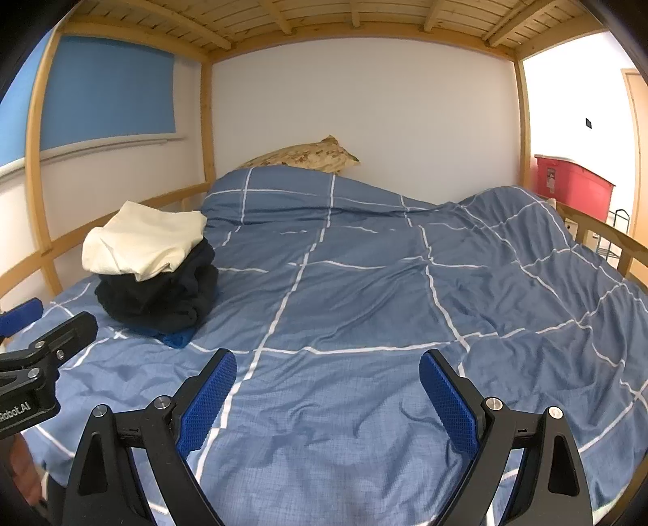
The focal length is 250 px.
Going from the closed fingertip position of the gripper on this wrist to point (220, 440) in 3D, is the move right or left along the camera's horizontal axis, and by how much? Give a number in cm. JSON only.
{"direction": "left", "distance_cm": 12.2}

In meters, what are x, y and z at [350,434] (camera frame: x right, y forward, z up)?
(0.025, 0.235, -0.172)

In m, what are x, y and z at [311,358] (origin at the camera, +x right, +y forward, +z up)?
(-0.024, 0.360, -0.121)

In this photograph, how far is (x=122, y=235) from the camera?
1.040 ft

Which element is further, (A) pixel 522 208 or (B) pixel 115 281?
(A) pixel 522 208

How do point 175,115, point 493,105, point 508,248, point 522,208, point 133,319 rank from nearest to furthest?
point 133,319 < point 508,248 < point 522,208 < point 493,105 < point 175,115

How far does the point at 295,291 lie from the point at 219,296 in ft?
0.547

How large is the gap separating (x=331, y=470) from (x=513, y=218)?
42.26 inches

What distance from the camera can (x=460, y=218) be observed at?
3.090ft

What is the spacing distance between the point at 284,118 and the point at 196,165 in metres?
0.643

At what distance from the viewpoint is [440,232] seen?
2.507 ft

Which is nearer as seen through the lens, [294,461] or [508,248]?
[294,461]

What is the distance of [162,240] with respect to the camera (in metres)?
0.356

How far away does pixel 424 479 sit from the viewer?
0.175 m

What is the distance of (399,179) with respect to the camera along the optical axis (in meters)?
1.226

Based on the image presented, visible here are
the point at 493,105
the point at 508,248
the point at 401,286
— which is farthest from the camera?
the point at 493,105

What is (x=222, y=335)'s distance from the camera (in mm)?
400

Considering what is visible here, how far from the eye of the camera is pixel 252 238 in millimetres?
786

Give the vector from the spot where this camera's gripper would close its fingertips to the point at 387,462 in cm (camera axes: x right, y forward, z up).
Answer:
(6.2, 7.3, -15.6)

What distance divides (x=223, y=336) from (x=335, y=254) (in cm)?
34.5

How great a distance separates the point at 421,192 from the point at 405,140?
298 millimetres

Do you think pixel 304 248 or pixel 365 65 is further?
pixel 365 65

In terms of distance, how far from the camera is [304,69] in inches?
40.47

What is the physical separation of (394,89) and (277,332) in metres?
1.330

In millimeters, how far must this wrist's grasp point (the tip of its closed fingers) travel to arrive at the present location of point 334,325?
314

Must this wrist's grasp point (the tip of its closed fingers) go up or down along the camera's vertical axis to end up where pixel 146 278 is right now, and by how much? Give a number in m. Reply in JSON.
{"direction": "up", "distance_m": 0.036}

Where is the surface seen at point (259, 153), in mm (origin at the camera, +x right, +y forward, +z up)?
(-397, 1293, 730)
